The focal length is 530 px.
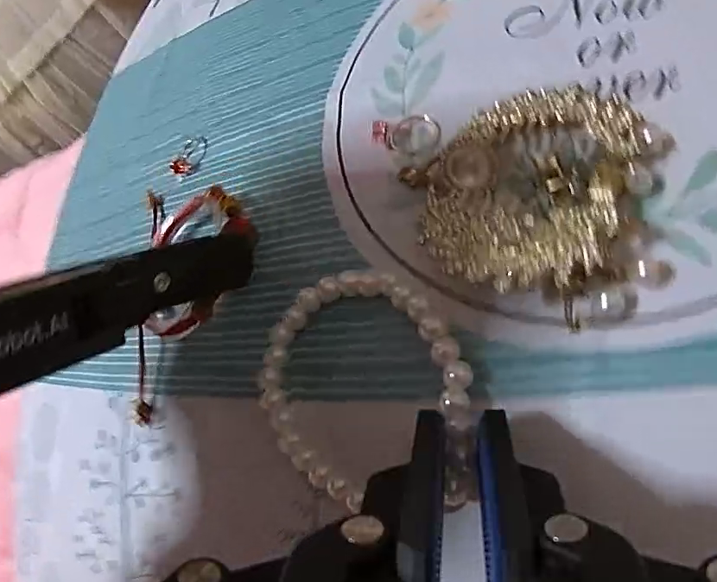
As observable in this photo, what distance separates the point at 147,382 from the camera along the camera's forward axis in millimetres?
210

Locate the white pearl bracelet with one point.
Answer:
(319, 315)

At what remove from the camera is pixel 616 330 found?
0.397 feet

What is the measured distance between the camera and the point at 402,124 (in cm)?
18.1

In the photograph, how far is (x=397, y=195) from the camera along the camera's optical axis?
17.1 centimetres

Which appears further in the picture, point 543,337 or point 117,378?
point 117,378

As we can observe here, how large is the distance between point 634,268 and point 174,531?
181mm

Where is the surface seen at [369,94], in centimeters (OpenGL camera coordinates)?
(0.2, 7.6, -19.6)

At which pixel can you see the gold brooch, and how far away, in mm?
(536,203), 137 mm

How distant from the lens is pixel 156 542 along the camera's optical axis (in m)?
0.181

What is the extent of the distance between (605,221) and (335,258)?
0.288ft

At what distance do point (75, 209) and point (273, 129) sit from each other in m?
0.177

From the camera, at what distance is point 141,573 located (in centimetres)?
18.1

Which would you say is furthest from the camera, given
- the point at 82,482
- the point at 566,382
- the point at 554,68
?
the point at 82,482

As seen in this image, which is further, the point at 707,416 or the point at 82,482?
the point at 82,482

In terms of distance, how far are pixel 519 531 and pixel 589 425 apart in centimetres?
5.1

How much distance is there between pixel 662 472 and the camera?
104mm

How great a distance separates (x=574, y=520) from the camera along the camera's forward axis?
0.245ft

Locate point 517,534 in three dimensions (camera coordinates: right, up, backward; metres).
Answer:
(0.024, -0.039, -0.075)
